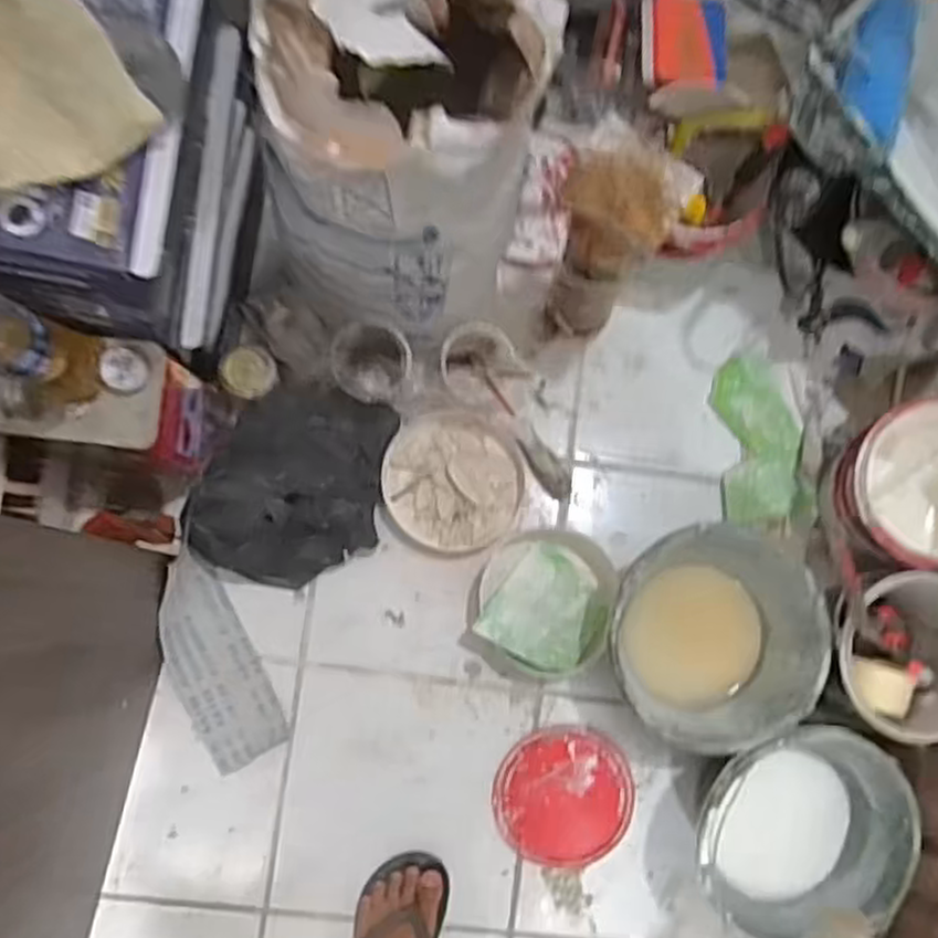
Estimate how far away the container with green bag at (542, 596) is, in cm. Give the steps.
Opposite edges: (468, 605), (615, 605)
Actual span ≈ 18.3 cm
Apparent span = 615 − 468 = 147 px
Focal length ≈ 840 px
Depth = focal length × actual span / apparent span = 840 × 18.3 / 147 = 104.6 cm
